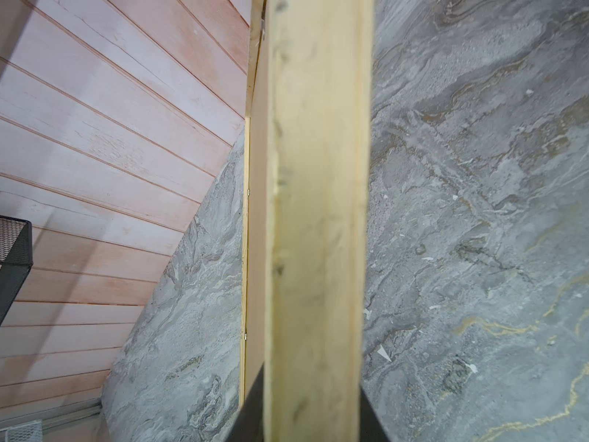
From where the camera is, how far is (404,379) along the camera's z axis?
0.28 meters

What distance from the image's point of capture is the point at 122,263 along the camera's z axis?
21.65 inches

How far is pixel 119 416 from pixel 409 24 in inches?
36.92

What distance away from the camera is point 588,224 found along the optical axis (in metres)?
0.23

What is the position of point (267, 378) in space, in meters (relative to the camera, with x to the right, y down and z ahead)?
(-0.006, 0.031, 0.052)

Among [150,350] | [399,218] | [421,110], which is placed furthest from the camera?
[150,350]

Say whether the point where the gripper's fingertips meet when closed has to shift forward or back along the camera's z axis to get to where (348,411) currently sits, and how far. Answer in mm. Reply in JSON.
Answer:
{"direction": "back", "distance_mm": 39}

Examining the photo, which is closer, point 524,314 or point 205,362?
point 524,314

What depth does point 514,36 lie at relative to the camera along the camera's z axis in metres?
0.32

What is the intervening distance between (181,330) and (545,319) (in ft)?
1.90

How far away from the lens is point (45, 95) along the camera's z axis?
1.250 ft

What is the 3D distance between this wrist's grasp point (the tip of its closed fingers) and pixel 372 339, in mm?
260

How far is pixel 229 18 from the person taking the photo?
479 mm

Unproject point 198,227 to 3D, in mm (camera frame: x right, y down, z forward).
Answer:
(-220, 15, 579)

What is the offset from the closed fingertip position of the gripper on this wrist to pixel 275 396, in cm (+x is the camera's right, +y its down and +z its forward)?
(-0.7, -1.9, -4.1)

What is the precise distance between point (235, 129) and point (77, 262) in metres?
0.40

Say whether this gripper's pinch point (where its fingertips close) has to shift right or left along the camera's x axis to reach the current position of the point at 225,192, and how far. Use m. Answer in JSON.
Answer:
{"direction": "left", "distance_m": 0.154}

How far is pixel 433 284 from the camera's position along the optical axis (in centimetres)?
29.4

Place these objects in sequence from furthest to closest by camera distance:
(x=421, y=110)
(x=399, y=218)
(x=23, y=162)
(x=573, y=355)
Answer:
(x=23, y=162), (x=421, y=110), (x=399, y=218), (x=573, y=355)

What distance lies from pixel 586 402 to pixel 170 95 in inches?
26.37

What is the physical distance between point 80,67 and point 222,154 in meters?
0.26

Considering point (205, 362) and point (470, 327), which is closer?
point (470, 327)

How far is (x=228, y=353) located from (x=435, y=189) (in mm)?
416

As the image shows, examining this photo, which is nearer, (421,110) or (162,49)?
(421,110)

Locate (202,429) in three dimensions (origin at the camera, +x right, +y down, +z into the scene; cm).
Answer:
(-16.0, 34.1, 43.0)

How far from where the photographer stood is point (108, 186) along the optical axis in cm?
47.6

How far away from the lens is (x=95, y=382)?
632 millimetres
